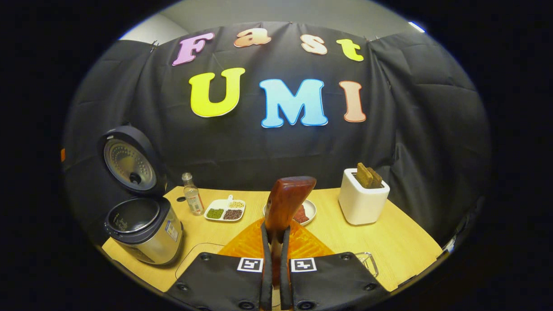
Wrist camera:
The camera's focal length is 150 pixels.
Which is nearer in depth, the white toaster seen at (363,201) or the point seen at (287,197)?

The point seen at (287,197), I think.

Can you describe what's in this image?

A fisheye view from a gripper shows a wooden table with an open rice cooker, a bottle, a divided dish of ingredients and a white toaster-like holder, with colorful letters on a black curtain behind.

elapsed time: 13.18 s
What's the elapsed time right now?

The elapsed time is 13.18 s.

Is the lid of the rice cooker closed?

No, it's open.

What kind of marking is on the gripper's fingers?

They have square black-and-white fiducial-style markers.

